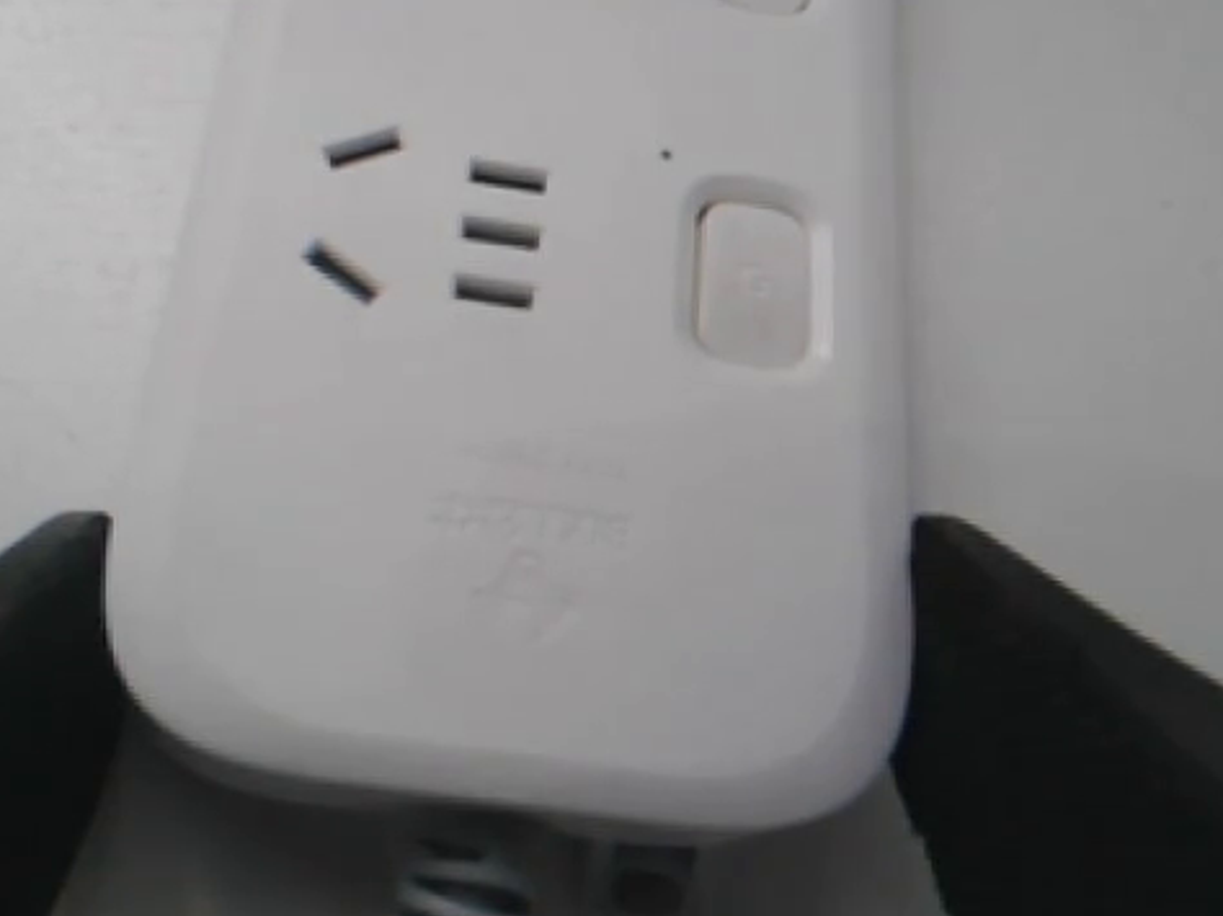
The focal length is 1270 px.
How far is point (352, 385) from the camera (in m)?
0.100
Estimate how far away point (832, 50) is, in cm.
12.3
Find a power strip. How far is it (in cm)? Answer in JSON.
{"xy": [514, 509], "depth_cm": 9.8}
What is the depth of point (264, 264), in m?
0.103
